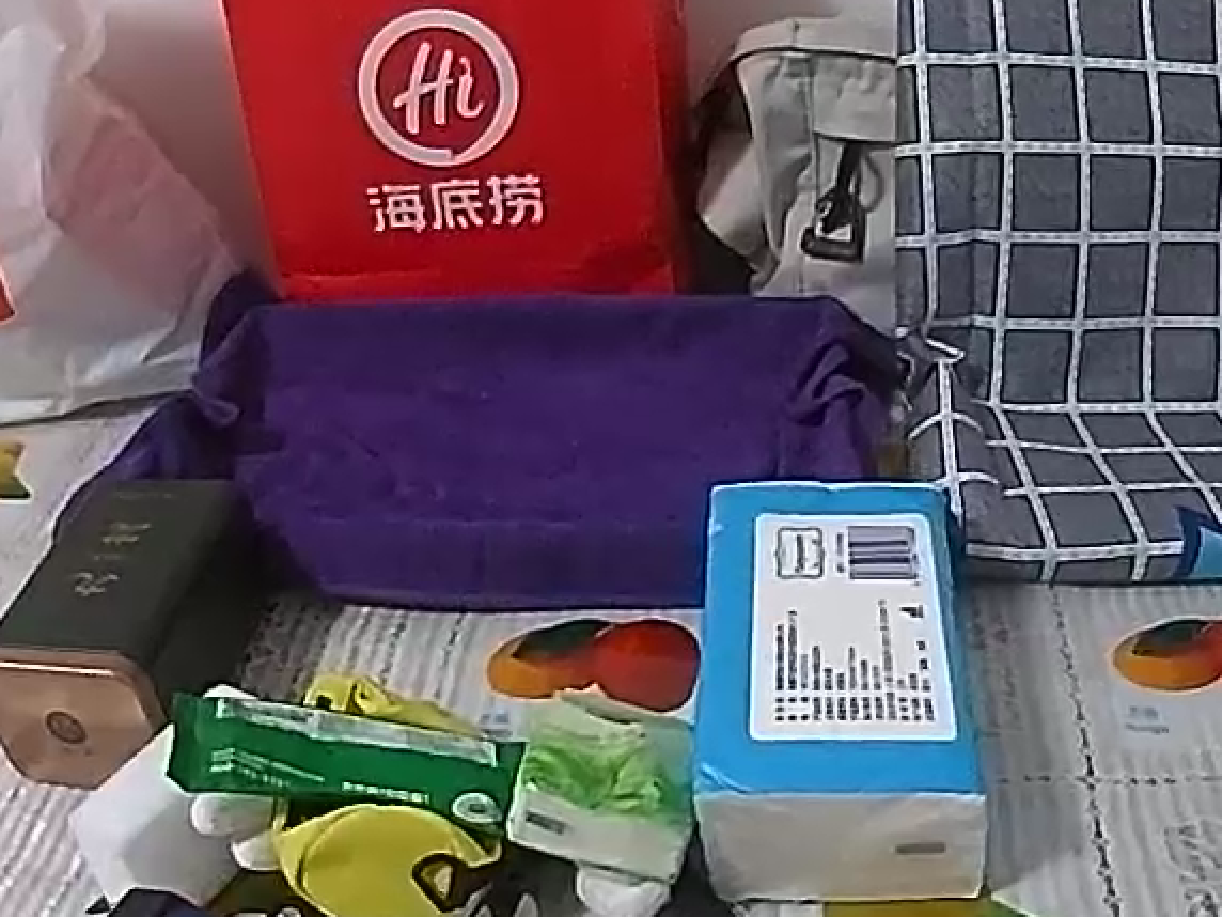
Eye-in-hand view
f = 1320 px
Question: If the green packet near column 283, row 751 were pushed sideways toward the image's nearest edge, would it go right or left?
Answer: left

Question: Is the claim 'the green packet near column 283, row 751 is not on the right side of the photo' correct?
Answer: yes

